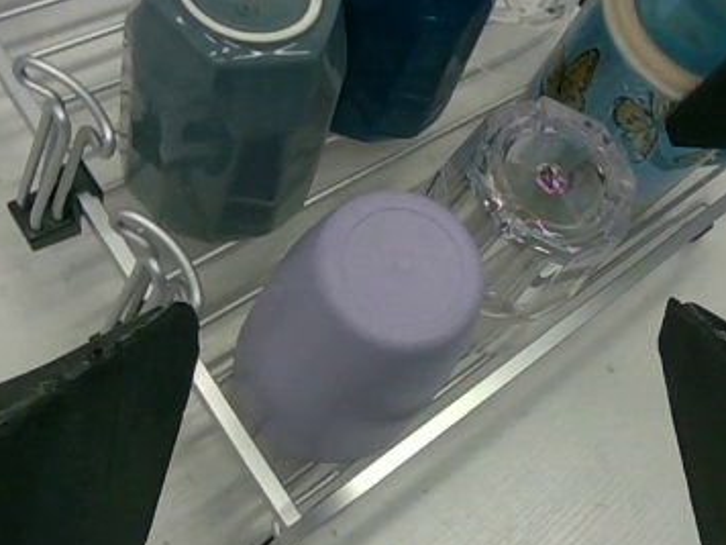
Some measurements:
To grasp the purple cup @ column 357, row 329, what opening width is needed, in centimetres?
The breadth of the purple cup @ column 357, row 329 is about 6.3cm.
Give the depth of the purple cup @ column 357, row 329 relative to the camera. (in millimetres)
Measured from the camera, the purple cup @ column 357, row 329 is 225mm away.
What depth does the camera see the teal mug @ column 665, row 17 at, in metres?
The teal mug @ column 665, row 17 lies at roughly 0.312m from the camera.
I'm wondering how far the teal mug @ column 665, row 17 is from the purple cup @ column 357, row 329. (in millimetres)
Measured point to point, the purple cup @ column 357, row 329 and the teal mug @ column 665, row 17 are 178mm apart.
